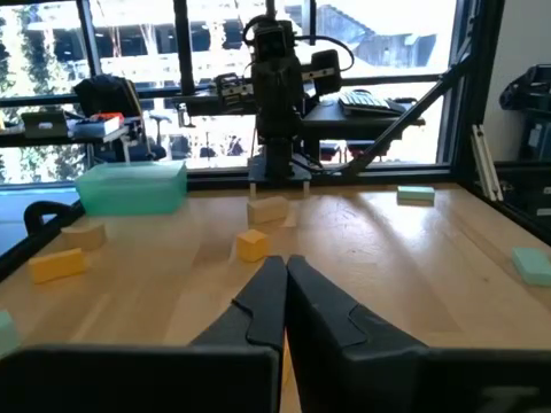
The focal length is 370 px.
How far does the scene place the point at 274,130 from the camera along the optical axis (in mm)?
707

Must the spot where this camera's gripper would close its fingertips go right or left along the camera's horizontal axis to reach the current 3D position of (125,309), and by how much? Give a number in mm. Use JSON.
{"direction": "left", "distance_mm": 165}

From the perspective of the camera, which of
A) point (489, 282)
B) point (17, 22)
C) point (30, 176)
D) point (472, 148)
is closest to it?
point (489, 282)

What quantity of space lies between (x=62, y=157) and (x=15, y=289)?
12.201 ft

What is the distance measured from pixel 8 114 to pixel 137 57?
125.3 cm

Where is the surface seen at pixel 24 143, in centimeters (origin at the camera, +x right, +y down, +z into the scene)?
(-143.4, -35.8, 201.3)

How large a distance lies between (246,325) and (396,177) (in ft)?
2.457

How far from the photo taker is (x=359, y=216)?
61.5 cm

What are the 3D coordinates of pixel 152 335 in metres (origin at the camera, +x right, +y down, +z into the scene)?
(-0.121, 0.126, 0.353)

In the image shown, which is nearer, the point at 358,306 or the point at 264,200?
the point at 358,306

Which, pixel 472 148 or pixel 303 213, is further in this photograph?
pixel 472 148

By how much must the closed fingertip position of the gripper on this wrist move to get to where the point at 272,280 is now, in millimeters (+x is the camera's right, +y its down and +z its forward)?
(-3, -3, -25)

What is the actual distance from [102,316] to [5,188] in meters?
4.362

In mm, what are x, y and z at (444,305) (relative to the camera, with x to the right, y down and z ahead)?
(172, 102, 390)

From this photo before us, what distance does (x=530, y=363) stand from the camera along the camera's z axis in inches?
1.42

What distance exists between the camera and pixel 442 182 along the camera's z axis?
30.03 inches

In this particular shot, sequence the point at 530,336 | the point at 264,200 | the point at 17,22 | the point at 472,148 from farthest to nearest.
the point at 17,22
the point at 472,148
the point at 264,200
the point at 530,336

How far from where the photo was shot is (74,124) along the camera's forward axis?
2.037 m

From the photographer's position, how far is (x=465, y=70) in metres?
0.715

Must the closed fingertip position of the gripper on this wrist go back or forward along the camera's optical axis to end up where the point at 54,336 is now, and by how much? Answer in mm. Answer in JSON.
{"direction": "forward", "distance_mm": 241}

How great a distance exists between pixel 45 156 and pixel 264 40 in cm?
383.3

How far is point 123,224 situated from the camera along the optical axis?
2.016ft

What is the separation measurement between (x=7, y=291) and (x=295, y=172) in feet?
1.763

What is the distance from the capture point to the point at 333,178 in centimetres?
77.1

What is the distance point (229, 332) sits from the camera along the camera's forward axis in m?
0.062

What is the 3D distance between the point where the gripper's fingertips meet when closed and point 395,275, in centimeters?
36.5
